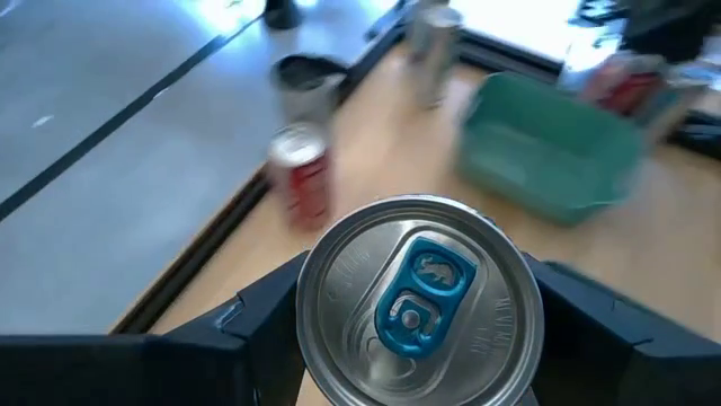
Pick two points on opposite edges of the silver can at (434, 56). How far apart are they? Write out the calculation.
Physical span: about 4.7 cm
Endpoints: (421, 55), (456, 59)
Span in pixels = sqrt((456 - 421)^2 + (59 - 55)^2) = 35 px
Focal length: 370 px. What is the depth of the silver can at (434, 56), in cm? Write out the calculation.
Depth = focal length * physical span / span in pixels = 370 * 4.7 / 35 = 49.7 cm
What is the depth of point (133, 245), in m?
1.329
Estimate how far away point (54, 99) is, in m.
1.705
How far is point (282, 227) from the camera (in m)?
0.438
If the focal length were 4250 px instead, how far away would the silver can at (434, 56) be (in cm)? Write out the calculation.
Depth = focal length * physical span / span in pixels = 4250 * 4.7 / 35 = 570.7 cm
